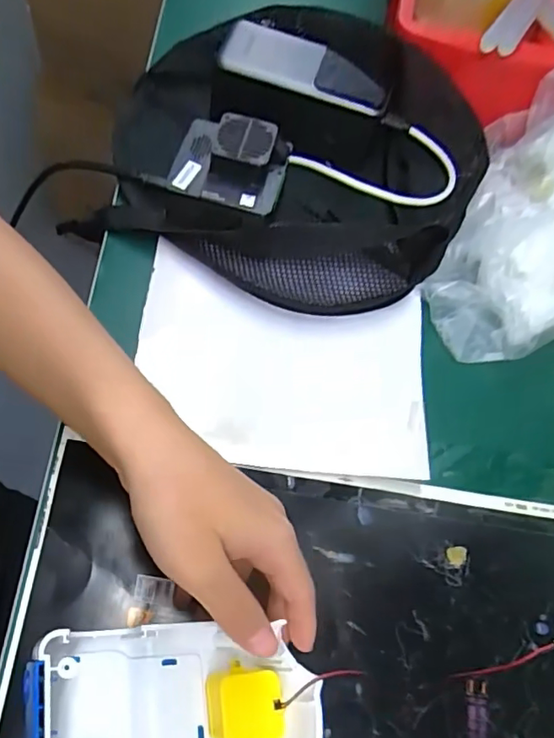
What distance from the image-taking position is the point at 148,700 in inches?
9.96

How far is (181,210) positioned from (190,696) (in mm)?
326

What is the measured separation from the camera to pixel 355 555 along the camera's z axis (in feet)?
1.10

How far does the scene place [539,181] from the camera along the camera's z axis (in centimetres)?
45.9

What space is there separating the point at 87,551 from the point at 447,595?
22.2cm

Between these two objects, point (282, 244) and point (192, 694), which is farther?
point (282, 244)

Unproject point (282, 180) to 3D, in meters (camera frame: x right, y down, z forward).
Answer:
(-0.004, -0.122, 0.435)

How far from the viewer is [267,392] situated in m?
0.44

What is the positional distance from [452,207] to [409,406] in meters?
0.14

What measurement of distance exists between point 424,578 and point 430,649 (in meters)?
0.04

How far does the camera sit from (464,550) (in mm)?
349

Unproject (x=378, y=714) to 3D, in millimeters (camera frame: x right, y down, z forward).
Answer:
(57, 202, 292)

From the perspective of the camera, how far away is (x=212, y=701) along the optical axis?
261 millimetres

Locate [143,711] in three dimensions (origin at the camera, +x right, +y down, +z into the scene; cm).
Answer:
(-7.0, 18.3, 25.0)

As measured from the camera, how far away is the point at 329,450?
1.501 feet

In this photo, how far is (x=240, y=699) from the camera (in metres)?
0.26

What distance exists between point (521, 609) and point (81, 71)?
1.09m

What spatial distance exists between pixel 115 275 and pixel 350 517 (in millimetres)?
241

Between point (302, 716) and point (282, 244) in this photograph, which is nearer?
point (302, 716)

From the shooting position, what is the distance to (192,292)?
1.347 ft
